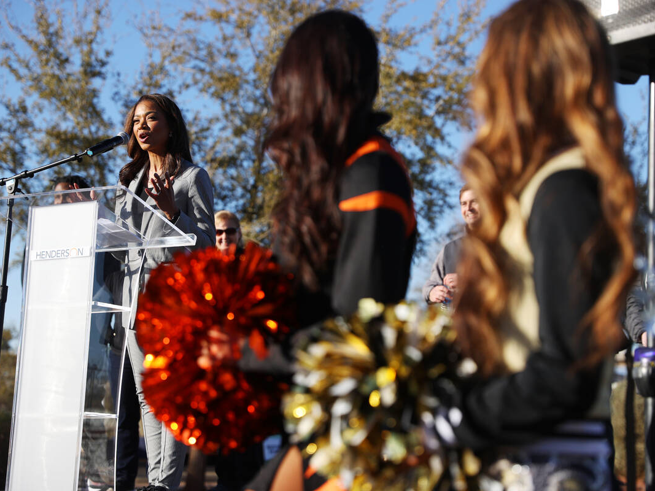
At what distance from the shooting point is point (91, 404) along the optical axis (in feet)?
10.7

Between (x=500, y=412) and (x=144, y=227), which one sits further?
(x=144, y=227)

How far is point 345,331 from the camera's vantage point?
50.4 inches

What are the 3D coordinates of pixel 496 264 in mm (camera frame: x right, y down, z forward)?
(322, 37, 1292)

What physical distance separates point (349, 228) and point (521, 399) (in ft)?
1.74

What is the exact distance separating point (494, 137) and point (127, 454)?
10.9ft

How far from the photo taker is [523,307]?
129cm

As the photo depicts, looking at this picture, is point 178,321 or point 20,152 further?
point 20,152

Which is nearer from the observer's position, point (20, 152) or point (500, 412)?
point (500, 412)

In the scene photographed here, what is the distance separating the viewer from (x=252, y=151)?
1668 centimetres

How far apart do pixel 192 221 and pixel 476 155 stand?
268 centimetres

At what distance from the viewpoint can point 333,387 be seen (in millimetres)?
1230

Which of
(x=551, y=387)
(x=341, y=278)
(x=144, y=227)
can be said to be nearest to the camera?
(x=551, y=387)

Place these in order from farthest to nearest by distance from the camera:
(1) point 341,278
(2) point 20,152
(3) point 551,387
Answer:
(2) point 20,152, (1) point 341,278, (3) point 551,387

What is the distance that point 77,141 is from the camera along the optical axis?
51.3ft

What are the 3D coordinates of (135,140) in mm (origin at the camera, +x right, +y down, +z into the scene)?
(-1157, -634, 4121)

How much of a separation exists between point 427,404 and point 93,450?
2.52m

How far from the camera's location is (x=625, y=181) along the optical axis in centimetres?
123

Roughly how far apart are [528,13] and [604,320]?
640mm

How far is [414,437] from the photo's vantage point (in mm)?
1203

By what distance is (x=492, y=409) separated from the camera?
1.19 m

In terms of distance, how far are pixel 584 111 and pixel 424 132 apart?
15680 mm

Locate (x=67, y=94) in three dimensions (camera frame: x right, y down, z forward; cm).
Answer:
(-596, -348, 1574)
